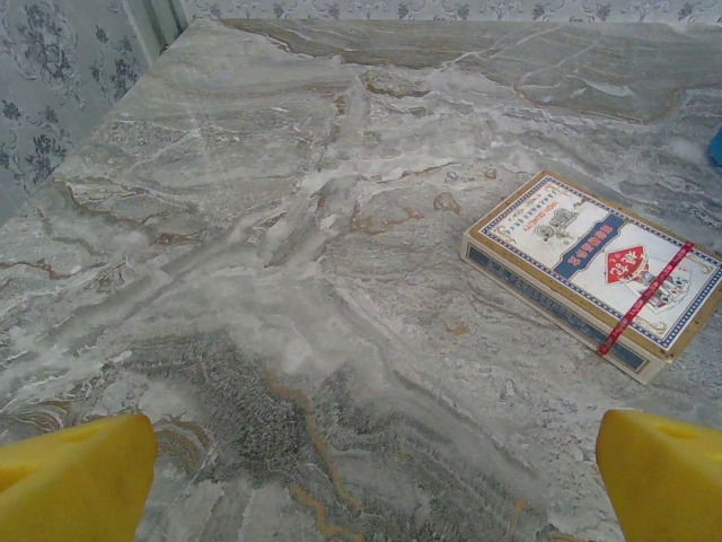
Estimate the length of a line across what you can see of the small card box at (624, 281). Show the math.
Physical size ≈ 8.8 cm
Endpoints: (505, 199), (696, 332)
Size in the image = √((696 − 505)² + (332 − 199)²) = 233 px
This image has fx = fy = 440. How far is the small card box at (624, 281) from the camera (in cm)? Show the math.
Distance = focal length × physical size / size in the image = 440 × 8.8 / 233 = 16.6 cm
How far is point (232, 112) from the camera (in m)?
0.295
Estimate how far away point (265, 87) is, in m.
0.312
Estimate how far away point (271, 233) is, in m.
0.222
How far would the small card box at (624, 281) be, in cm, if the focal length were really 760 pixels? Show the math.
Distance = focal length × physical size / size in the image = 760 × 8.8 / 233 = 28.7 cm
